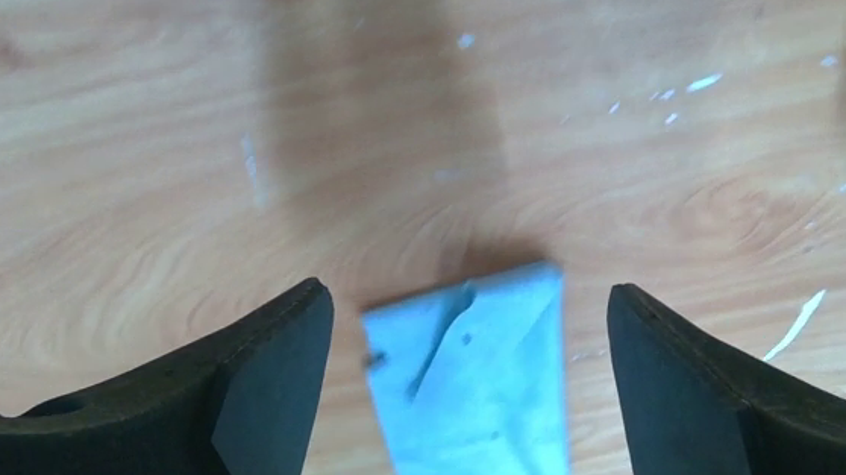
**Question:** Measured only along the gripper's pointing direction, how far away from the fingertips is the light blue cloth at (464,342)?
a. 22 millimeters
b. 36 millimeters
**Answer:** a.

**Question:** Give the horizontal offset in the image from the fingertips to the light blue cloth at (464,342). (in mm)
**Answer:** 3 millimeters to the left

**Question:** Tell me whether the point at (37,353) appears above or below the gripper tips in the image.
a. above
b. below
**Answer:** b.

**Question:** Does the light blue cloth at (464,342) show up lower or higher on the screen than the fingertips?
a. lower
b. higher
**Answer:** a.

